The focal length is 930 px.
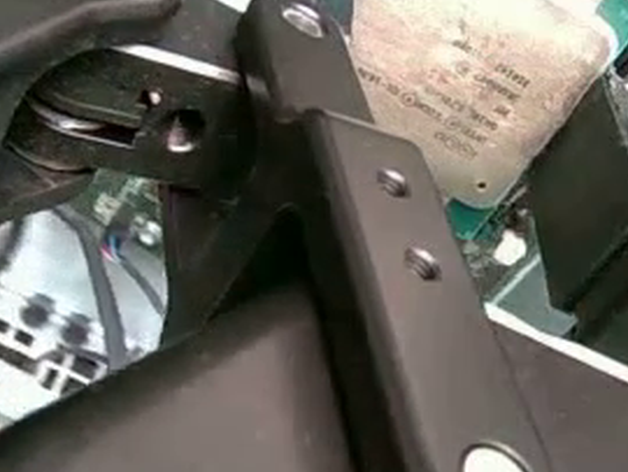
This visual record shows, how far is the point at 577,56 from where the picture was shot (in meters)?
0.145

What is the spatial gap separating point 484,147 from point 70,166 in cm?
7.6

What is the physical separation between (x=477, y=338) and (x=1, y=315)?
31.6 centimetres

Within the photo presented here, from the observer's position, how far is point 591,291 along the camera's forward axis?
5.24 inches

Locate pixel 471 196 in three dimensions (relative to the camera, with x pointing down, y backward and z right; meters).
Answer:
(-0.007, -0.162, 0.028)

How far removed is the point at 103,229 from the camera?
1.079 ft

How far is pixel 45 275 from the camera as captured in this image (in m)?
0.362

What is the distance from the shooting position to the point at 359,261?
78mm

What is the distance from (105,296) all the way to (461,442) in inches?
9.67

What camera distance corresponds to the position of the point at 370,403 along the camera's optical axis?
0.232 feet

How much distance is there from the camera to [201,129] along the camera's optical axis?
0.112 m

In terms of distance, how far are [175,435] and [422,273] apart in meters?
0.028

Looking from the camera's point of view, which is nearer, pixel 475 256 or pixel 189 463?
pixel 189 463

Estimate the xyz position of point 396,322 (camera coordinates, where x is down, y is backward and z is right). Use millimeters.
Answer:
(7, -74, 7)

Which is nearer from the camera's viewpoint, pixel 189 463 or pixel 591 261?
pixel 189 463

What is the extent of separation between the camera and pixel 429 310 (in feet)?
0.253

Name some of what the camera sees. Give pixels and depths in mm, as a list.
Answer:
- cpu (480,73): 148 mm

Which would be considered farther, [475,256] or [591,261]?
[475,256]
